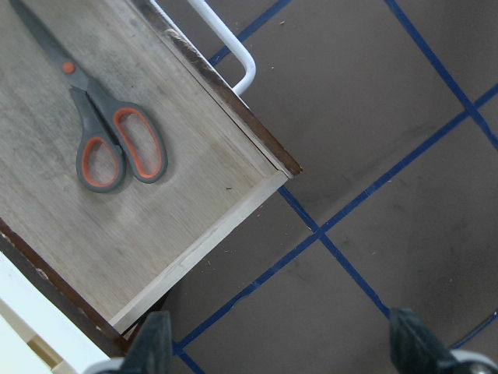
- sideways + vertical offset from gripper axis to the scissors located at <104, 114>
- Left by 137 mm, then up by 104 mm.
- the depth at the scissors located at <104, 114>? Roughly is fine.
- 305 mm.
